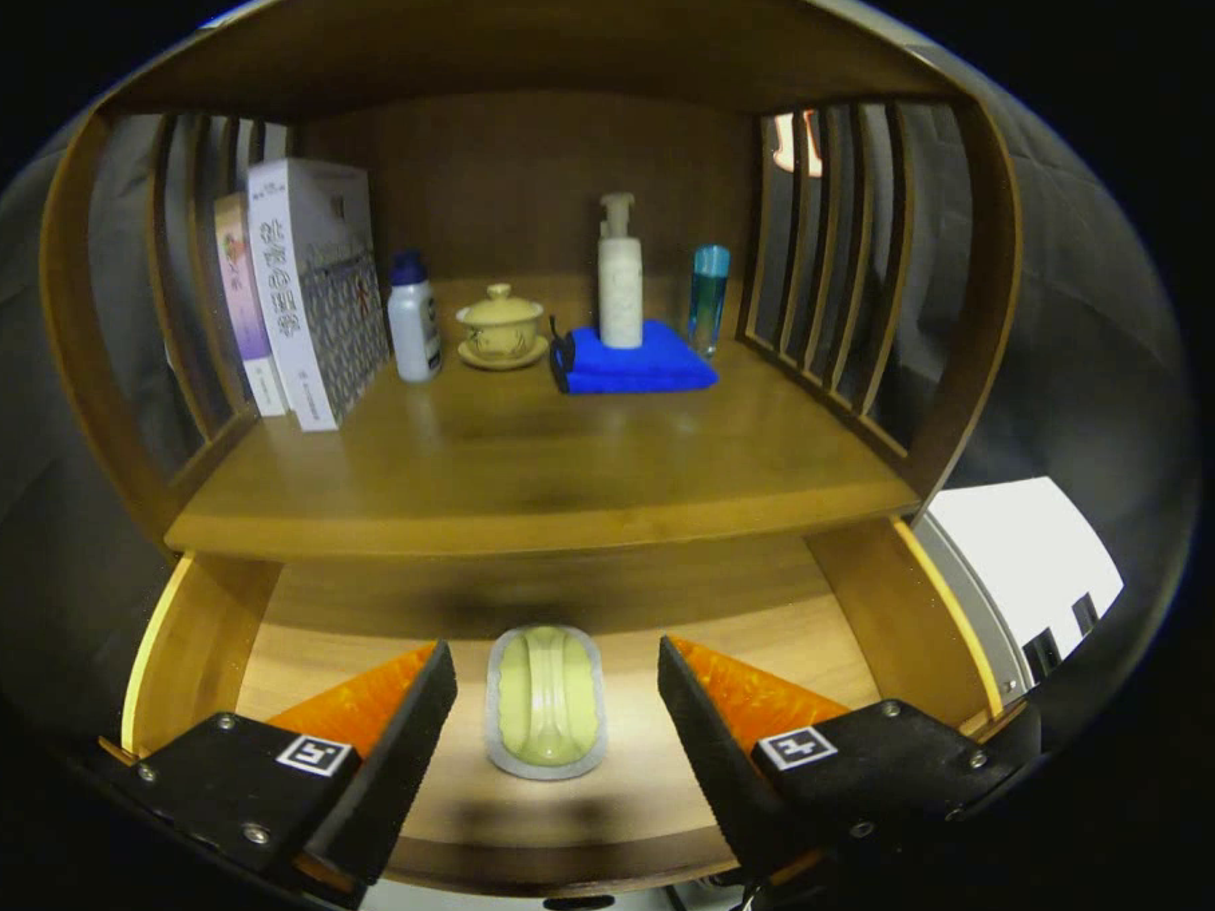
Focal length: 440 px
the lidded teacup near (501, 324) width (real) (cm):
7.0
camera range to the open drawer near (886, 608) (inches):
9.2
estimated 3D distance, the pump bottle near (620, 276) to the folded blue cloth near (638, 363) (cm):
10.2
